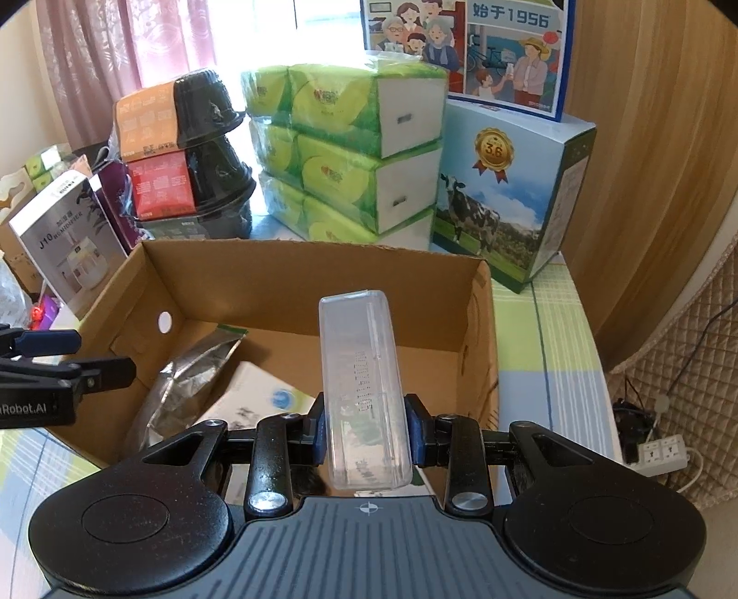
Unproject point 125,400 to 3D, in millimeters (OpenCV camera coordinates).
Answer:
(-252, 85, 284)

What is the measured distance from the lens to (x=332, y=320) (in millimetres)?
130

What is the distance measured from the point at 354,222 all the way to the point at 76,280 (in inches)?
16.76

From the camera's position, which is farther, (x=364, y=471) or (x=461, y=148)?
(x=461, y=148)

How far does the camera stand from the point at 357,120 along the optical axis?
26.0 cm

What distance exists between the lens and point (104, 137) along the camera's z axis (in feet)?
3.716

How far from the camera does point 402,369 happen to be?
1.119ft

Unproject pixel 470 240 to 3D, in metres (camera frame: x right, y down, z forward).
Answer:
(0.125, -0.098, 0.409)

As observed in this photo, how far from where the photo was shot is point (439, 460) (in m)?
0.093

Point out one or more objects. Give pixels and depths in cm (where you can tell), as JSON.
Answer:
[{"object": "cardboard box", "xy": [295, 281], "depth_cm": 30.4}, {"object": "clear plastic case", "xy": [365, 392]}]

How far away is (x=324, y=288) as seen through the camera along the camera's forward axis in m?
0.305

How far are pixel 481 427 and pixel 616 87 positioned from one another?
1.622 feet

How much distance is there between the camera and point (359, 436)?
106mm

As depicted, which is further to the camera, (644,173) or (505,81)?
(644,173)

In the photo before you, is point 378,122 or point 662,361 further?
point 662,361

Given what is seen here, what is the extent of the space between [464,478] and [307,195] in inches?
15.39

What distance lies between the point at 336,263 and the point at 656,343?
76.1cm

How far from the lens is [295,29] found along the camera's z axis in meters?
1.007
